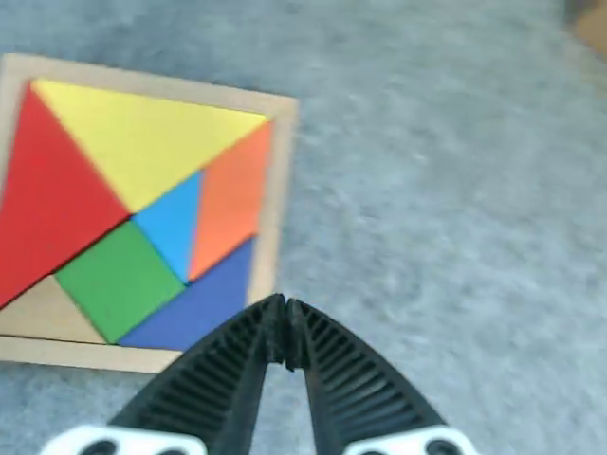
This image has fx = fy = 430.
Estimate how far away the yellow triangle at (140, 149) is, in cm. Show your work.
Physical span ≈ 4.7 cm
Opposite edges: (131, 210), (149, 98)
Apparent span = √((149 − 131)² + (210 − 98)²) = 113 px
Depth = focal length × physical span / apparent span = 430 × 4.7 / 113 = 17.9 cm
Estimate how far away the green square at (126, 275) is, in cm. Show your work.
Physical span ≈ 3.5 cm
Opposite edges: (81, 310), (156, 252)
Apparent span = √((156 − 81)² + (310 − 252)²) = 95 px
Depth = focal length × physical span / apparent span = 430 × 3.5 / 95 = 15.8 cm
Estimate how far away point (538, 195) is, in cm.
20.6
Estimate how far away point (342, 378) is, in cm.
9.3
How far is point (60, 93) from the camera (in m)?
0.172
